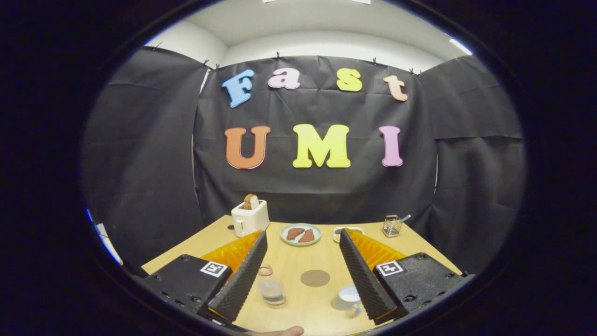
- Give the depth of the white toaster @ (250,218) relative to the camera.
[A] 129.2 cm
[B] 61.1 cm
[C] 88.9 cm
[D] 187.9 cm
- [B]
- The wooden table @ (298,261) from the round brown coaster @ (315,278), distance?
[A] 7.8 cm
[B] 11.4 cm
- [B]
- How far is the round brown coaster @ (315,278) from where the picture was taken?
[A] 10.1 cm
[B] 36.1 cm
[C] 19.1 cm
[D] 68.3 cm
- [B]
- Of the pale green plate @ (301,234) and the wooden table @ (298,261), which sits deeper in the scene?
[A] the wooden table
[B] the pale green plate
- [B]
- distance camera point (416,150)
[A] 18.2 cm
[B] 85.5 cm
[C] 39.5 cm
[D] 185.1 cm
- [B]
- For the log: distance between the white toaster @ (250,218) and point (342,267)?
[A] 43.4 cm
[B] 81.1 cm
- [A]
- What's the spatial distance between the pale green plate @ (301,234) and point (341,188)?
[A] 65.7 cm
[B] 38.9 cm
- [B]
